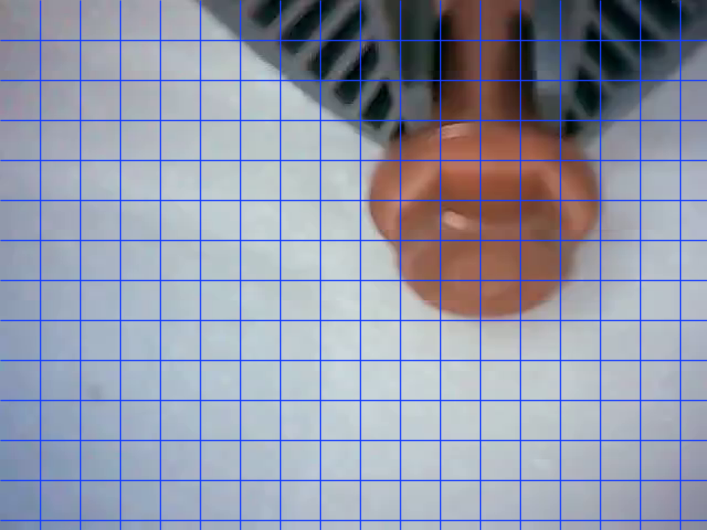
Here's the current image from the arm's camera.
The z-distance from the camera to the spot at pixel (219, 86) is 101mm.
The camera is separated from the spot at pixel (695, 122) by 108mm.
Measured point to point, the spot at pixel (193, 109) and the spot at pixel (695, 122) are 107mm apart.
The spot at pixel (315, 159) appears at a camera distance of 109mm.
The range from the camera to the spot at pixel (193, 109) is 103mm.
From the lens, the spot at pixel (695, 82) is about 105mm away.
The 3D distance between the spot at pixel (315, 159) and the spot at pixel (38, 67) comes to 57mm.
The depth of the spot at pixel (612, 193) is 116mm.
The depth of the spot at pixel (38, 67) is 98mm.
